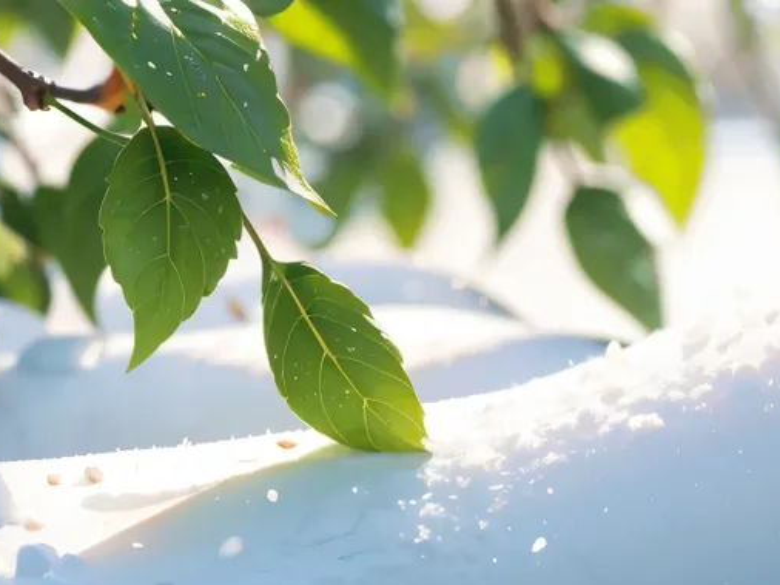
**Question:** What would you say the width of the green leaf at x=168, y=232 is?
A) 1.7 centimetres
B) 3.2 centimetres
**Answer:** B

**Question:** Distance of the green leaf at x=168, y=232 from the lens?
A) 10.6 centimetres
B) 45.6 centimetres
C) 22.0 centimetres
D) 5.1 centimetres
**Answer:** B

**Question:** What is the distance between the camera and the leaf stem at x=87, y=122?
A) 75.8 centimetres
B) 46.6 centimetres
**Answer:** B

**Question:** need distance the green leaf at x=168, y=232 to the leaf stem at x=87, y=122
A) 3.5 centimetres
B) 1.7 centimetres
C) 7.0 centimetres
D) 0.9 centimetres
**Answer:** A

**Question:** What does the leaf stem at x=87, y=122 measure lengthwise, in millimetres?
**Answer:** 22 millimetres.

